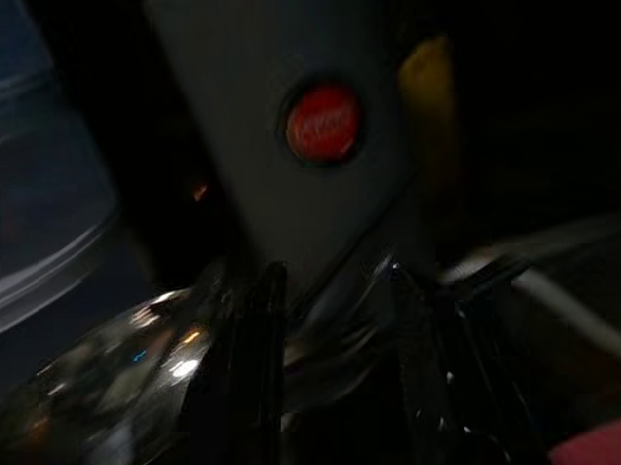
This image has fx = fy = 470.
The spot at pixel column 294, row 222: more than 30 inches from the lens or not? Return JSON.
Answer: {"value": false}
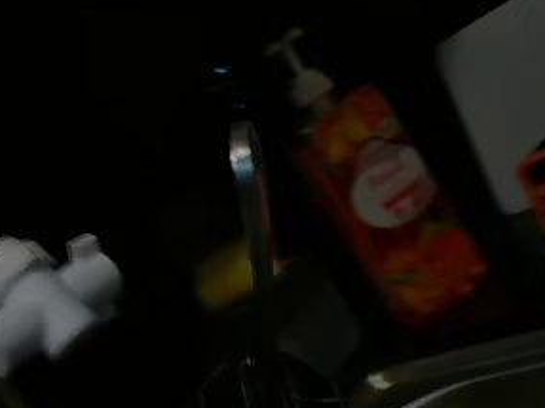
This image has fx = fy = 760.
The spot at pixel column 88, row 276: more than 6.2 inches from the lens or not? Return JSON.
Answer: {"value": true}
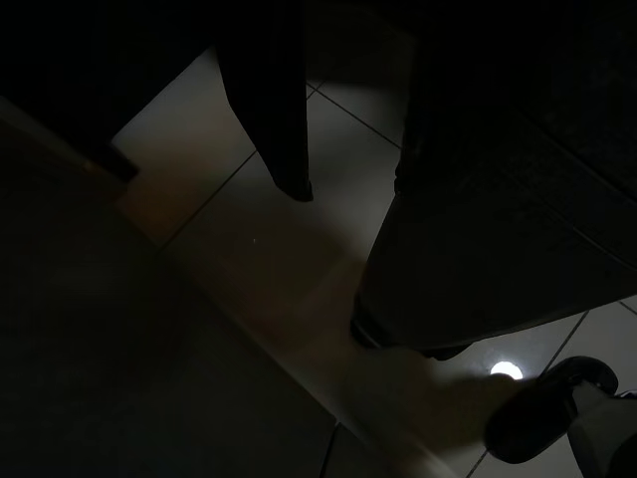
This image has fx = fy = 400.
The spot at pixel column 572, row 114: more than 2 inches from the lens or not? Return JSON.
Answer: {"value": true}
